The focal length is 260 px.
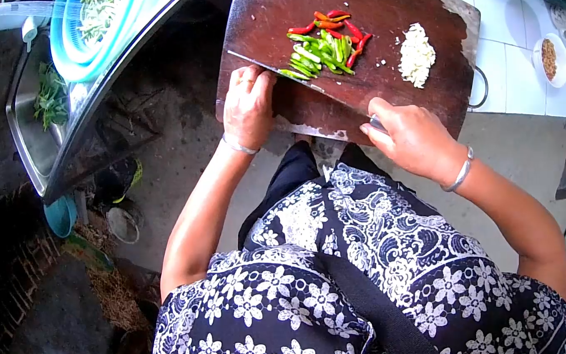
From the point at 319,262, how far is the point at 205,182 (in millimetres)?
210

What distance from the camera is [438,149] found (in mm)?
225

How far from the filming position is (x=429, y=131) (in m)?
0.23

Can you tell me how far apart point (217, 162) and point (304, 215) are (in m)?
0.14

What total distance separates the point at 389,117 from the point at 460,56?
0.751 ft

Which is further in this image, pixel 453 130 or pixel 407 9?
pixel 453 130

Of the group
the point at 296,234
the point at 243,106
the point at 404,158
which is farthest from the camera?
the point at 243,106

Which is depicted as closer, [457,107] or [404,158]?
[404,158]

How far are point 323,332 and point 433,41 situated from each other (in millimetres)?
420

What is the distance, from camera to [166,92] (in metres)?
1.16

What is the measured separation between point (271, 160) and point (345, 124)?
94.4cm

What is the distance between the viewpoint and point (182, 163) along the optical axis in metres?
1.33

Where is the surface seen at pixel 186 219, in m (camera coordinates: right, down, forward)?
(-0.132, 0.057, 0.326)

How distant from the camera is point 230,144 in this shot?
35.9 cm

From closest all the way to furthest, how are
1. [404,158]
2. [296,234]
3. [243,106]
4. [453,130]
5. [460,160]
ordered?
1. [460,160]
2. [404,158]
3. [296,234]
4. [243,106]
5. [453,130]

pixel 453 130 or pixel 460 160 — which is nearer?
pixel 460 160

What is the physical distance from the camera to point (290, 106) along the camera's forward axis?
0.38m

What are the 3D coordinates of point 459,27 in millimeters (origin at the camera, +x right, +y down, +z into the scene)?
(283, -257, 298)

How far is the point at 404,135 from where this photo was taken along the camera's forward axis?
0.25m

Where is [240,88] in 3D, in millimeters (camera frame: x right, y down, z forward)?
(-59, -115, 321)

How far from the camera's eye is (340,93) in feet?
1.21

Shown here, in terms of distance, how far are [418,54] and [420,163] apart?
0.652ft

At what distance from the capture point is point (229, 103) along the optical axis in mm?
336
